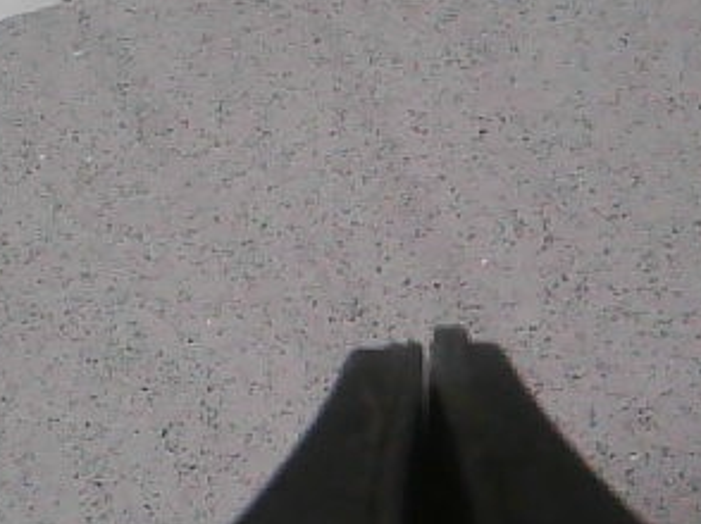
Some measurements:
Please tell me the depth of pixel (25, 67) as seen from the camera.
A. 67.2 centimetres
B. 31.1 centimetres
A

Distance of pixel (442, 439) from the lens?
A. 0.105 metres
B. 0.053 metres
A

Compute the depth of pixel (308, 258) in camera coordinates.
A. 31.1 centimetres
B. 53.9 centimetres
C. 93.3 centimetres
B

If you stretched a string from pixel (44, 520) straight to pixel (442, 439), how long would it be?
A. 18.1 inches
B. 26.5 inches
A

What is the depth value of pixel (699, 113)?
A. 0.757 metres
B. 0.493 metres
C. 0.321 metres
B

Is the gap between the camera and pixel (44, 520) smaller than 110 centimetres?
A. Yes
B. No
A

